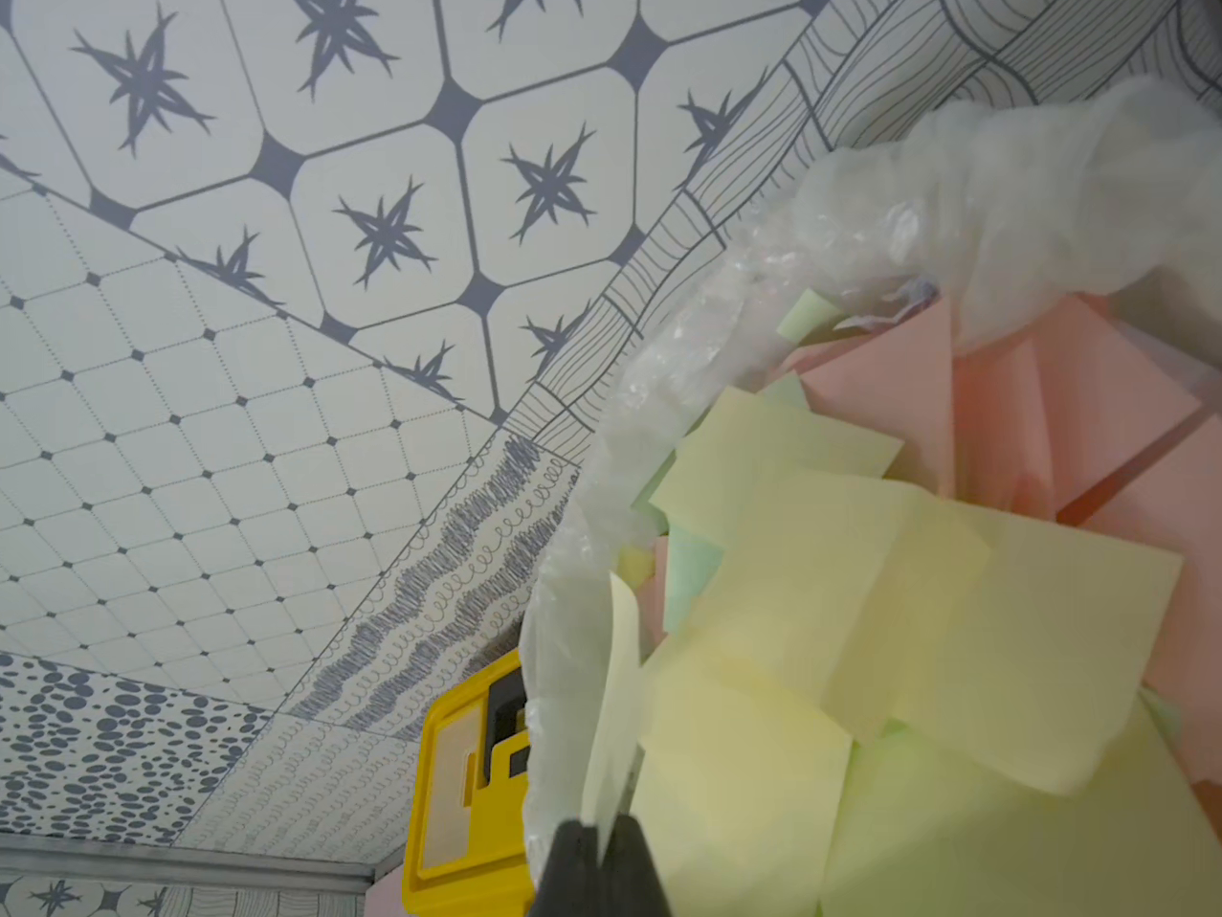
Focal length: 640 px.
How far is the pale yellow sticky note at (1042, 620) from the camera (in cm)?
12.6
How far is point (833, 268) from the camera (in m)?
0.198
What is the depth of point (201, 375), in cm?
37.9
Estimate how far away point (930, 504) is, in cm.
14.8
